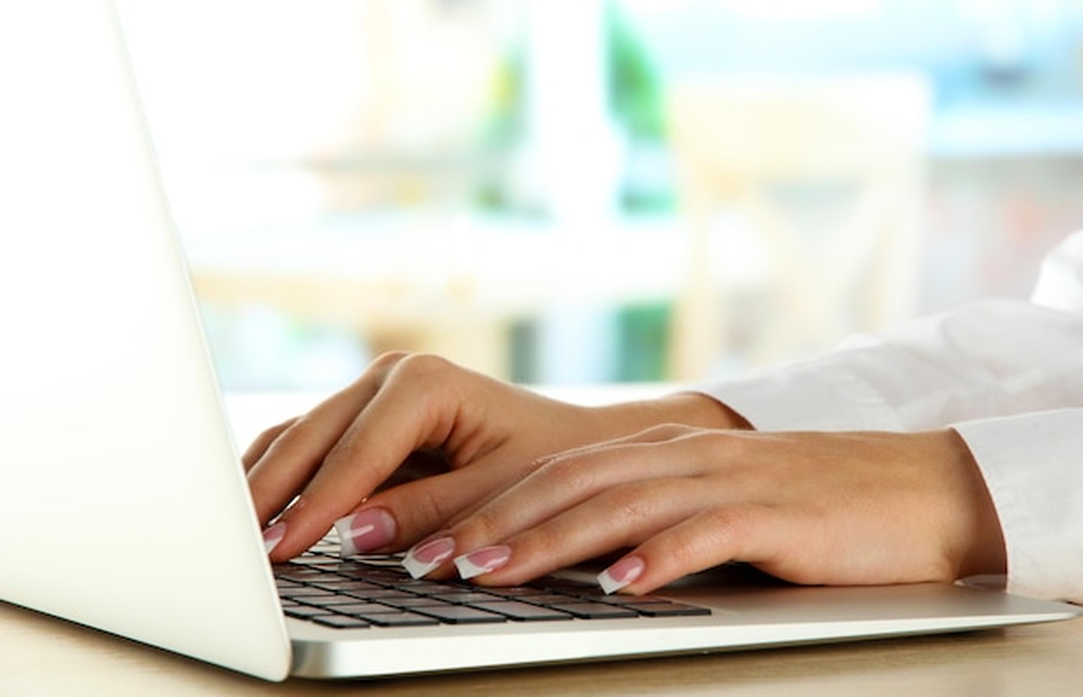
What's the camera's distance to the keyboard key at (525, 611)? (Unit: centimetres) Roughly is fine.

Approx. 67 cm.

Is the spot at (556, 23) more remote from the camera than the laptop keyboard?

Yes.

How far does the camera sit from the blurred chair? (Unit: centimetres) Roughly is fine.

Approx. 417 cm.

How far does the camera sit from the spot at (957, 11)? (Unit: centimetres) Roughly is fine.

Approx. 418 cm.

